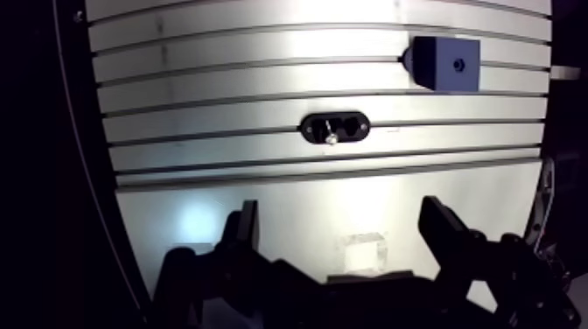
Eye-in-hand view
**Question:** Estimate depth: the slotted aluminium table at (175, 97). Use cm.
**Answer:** 47.4 centimetres

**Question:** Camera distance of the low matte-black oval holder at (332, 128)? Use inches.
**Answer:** 18.9 inches

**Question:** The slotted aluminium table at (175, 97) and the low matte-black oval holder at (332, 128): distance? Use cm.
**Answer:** 23.6 centimetres

